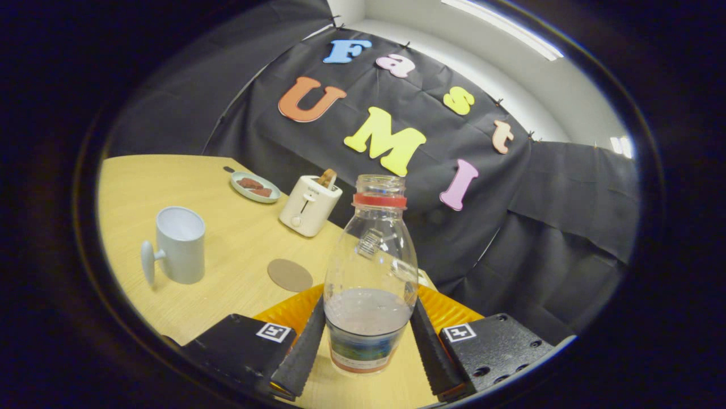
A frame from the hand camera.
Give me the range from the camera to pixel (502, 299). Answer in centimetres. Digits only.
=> 68.5
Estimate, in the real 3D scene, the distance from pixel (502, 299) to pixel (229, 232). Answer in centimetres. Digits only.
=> 118.3
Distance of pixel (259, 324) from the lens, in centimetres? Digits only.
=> 6.4
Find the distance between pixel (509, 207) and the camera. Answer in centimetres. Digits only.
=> 94.3
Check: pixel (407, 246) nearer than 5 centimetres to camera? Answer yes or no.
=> no
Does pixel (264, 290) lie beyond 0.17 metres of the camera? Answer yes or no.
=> yes
